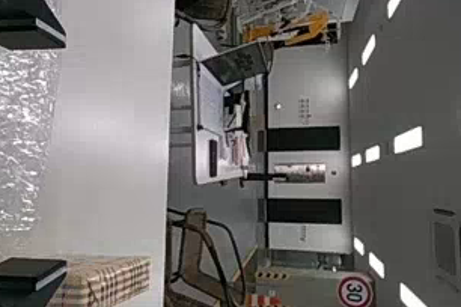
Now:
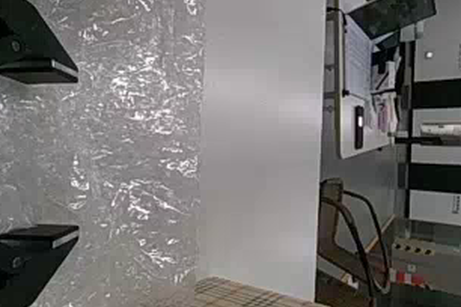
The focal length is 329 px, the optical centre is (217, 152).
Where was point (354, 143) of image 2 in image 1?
[209, 172]
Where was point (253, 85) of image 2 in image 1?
[104, 102]
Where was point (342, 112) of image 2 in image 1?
[197, 144]
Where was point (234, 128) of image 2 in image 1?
[85, 135]
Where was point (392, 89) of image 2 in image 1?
[240, 127]
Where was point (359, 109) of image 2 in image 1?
[212, 142]
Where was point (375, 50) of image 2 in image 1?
[226, 94]
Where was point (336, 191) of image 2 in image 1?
[201, 220]
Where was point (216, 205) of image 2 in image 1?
[66, 196]
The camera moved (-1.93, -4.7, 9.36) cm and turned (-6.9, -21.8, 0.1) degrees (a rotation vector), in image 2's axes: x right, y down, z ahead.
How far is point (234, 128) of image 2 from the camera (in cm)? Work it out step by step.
In image 1: (85, 135)
Lens distortion: small
Corrected for the turn = (85, 135) rotated by (6.9, 21.8, -0.1) degrees = (216, 97)
Disparity in y = 97 - 128 = -31 px
Pixels from centre = 97 - 152 = -55 px
Depth = (focal length * move down - pixels from centre * move ahead) / disparity = (329 * (-4.7) - (-55) * 9.36) / (-31) = (-1546.3 - (-514.8)) / (-31) = -1031.5 / (-31) = 33.3 cm
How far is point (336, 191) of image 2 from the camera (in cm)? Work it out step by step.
In image 1: (201, 220)
Lens distortion: small
Corrected for the turn = (201, 220) rotated by (6.9, 21.8, -0.1) degrees = (330, 182)
Disparity in y = 182 - 191 = -9 px, too small to triangulate
Depth by eye ~ 192.2 cm
